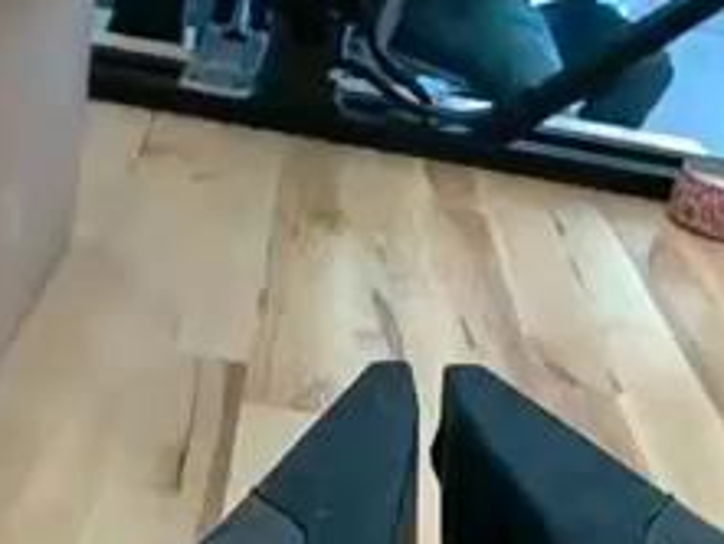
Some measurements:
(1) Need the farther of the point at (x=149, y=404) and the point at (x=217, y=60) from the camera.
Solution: the point at (x=217, y=60)
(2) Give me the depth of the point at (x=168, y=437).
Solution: 34.4 cm
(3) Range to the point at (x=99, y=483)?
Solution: 31.6 cm
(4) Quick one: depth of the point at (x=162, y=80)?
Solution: 64.6 cm
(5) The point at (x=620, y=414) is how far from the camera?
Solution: 41.1 cm
